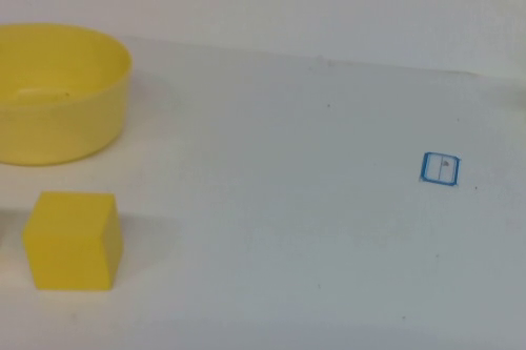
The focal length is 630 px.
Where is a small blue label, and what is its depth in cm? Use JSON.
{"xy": [441, 169], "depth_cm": 44.8}
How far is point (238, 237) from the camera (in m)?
0.374
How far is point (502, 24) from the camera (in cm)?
54.3
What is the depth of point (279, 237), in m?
0.378
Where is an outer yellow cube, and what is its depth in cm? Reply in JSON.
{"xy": [73, 240], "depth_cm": 30.6}
